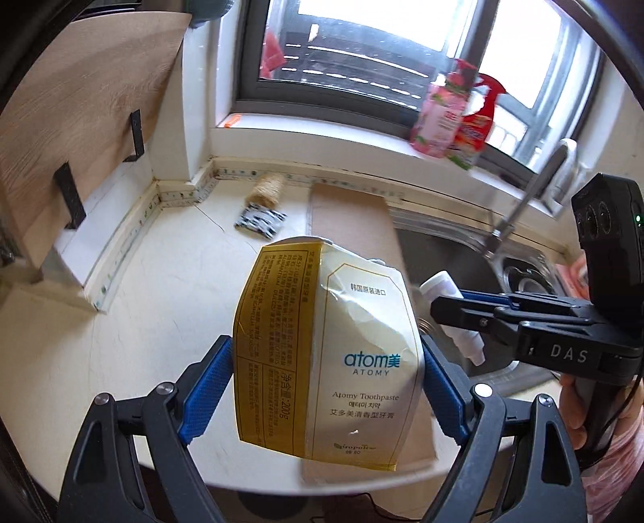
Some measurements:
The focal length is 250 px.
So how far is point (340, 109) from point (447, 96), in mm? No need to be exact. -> Approximately 260 millimetres.
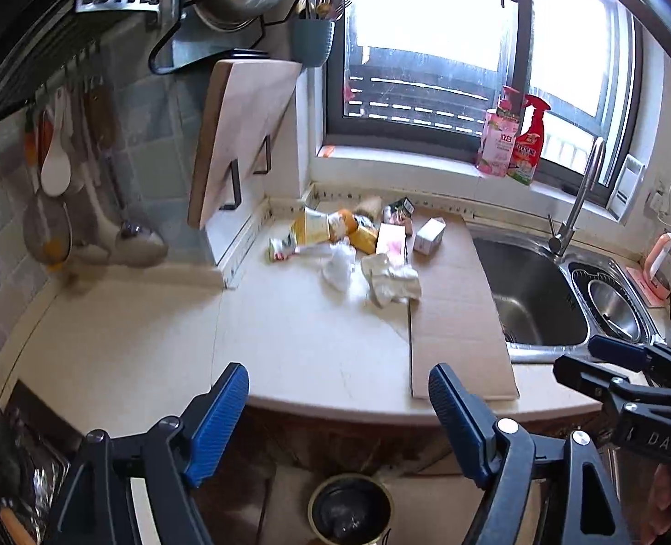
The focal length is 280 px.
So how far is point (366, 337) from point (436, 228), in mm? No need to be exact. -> Approximately 291 millimetres.
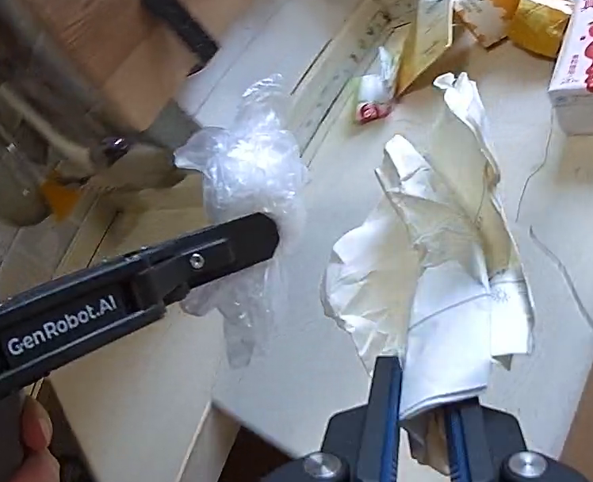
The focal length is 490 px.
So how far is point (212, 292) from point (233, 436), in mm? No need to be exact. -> Approximately 251 millimetres.
